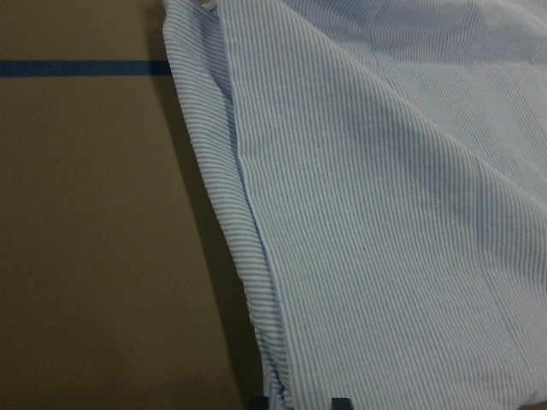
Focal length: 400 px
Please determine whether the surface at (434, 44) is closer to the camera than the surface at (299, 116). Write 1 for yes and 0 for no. 0
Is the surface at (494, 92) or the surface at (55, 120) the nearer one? The surface at (55, 120)
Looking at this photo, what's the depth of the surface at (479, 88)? Approx. 29.0cm
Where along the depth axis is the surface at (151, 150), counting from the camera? Approx. 20.1cm
